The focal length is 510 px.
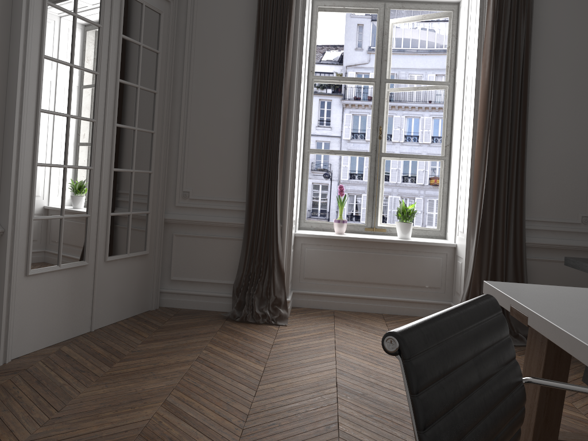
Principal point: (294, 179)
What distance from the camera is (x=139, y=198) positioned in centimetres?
409

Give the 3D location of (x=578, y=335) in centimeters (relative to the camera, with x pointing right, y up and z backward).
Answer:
(85, -46, -151)

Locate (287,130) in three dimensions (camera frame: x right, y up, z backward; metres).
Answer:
(-0.05, 0.42, -4.37)

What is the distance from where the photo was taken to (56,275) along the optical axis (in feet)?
10.9

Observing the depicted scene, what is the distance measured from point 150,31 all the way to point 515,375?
379 centimetres

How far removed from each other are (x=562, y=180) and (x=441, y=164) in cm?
118

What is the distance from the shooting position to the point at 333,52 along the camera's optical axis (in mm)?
7928

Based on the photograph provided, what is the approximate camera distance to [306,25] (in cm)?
471

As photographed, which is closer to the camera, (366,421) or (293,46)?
(366,421)

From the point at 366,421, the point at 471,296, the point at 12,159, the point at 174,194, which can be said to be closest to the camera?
the point at 366,421

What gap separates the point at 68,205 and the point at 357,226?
8.88ft

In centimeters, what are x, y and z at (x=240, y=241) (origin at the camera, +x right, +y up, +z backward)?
(-46, -54, -443)

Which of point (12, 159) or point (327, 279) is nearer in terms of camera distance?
point (12, 159)

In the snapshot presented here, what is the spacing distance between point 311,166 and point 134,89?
4.27 metres

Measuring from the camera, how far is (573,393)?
9.92ft

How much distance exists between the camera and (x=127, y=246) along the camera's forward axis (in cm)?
398

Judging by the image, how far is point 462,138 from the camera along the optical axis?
4624mm

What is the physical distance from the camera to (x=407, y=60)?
7853 mm

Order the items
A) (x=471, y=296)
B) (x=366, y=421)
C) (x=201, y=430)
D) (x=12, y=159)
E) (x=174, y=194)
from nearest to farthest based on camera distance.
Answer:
(x=201, y=430) < (x=366, y=421) < (x=12, y=159) < (x=471, y=296) < (x=174, y=194)

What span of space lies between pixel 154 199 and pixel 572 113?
141 inches

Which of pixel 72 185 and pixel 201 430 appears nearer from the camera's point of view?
pixel 201 430

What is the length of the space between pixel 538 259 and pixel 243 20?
10.6 feet

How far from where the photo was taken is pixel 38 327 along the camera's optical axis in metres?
3.20
